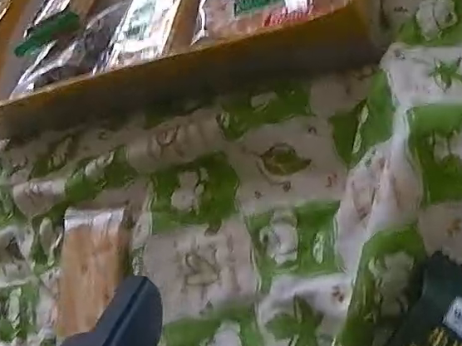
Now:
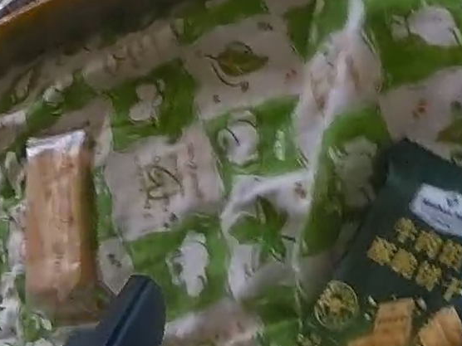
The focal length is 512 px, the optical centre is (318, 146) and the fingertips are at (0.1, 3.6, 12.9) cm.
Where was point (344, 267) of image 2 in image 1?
out of view
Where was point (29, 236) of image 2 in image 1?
[62, 306]
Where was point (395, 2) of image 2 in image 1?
[438, 122]
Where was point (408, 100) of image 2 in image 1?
[445, 218]
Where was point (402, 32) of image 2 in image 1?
[443, 153]
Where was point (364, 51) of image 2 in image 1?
[407, 170]
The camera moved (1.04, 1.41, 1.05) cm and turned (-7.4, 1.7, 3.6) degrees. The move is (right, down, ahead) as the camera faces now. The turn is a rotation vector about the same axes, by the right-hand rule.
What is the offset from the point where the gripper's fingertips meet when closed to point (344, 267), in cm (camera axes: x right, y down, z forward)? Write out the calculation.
Same point in image 1: out of view, so can't triangulate
Depth by eye ≈ 14.9 cm
Right of the camera = (x - centre x) · depth / focal length = (344 - 318) · 14.9 / 512 = 0.8 cm
Down from the camera = (y - centre y) · depth / focal length = (267 - 146) · 14.9 / 512 = 3.5 cm
Offset = (right, down, depth) - fingertips = (0.8, 3.5, 14.9) - (0.1, 3.6, 12.9) = (0.7, -0.1, 2.0) cm
Between the fingers? no
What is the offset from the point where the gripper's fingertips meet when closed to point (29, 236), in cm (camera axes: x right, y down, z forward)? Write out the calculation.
Same point in image 1: (62, 306)
Lens distortion: too large to triangulate
Depth by eye ≈ 20.9 cm
Right of the camera ≈ -13.5 cm
Down from the camera ≈ 4.2 cm
Offset = (right, down, depth) - fingertips = (-13.5, 4.2, 20.9) - (0.1, 3.6, 12.9) = (-13.6, 0.6, 8.0) cm
Between the fingers? no
